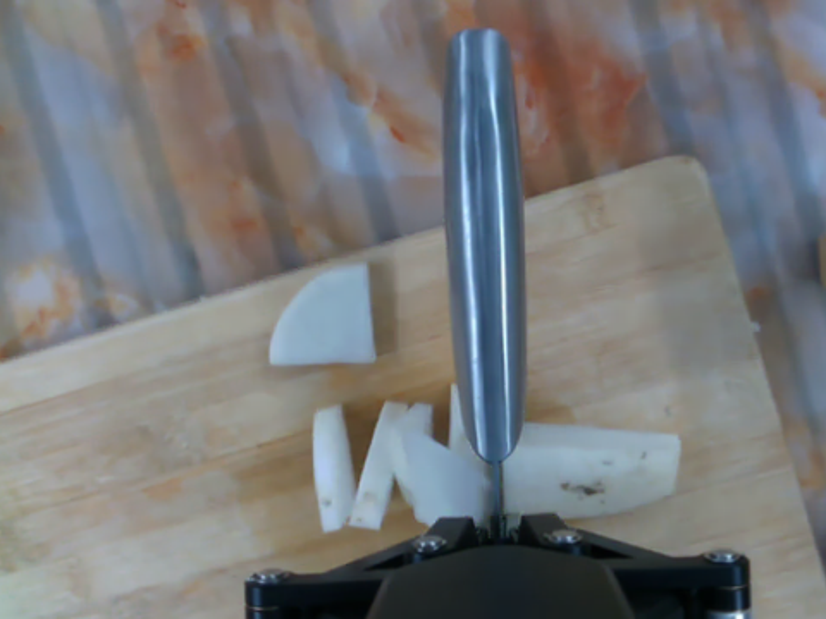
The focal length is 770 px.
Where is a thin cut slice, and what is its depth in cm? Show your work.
Location: (584, 471)
Edges: (588, 516), (594, 429)
Size in pixels = √((594 - 588)² + (516 - 429)²) = 87 px
True size ≈ 3.2 cm
Depth = focal length × true size / size in pixels = 770 × 3.2 / 87 = 28.3 cm
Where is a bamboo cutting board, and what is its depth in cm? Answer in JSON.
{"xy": [131, 484], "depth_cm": 30.0}
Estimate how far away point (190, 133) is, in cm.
30.8
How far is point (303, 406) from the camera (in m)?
0.29
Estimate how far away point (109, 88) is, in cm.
30.8
